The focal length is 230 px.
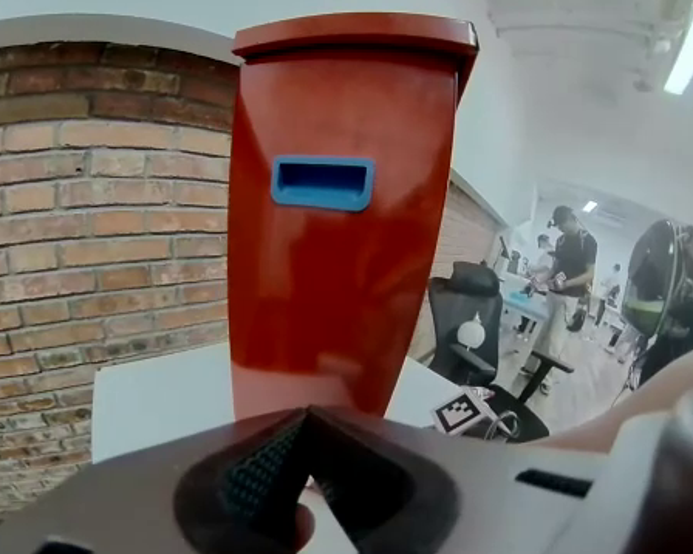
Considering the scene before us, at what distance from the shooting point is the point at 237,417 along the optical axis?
0.852ft

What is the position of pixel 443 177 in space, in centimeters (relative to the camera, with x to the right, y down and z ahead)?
(6.5, -6.6, 14.8)

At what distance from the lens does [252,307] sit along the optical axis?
0.680 ft

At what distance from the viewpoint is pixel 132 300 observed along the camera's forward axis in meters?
0.384

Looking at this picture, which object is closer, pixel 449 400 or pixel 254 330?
pixel 254 330

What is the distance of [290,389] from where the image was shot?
0.219 metres

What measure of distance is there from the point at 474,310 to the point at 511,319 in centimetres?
240.6

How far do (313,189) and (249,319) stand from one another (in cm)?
13.6

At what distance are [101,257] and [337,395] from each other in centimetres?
52.0

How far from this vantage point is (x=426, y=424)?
45.5 centimetres

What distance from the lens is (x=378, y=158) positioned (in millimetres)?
154

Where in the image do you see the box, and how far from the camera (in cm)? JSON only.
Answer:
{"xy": [347, 205], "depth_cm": 16.4}

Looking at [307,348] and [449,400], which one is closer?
[307,348]

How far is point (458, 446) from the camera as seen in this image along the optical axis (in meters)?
0.066

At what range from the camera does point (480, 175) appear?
1333mm

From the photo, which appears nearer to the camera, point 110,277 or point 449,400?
point 449,400

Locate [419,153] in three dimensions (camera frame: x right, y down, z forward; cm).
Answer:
(5.1, -8.2, 14.8)

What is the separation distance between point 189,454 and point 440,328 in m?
1.297
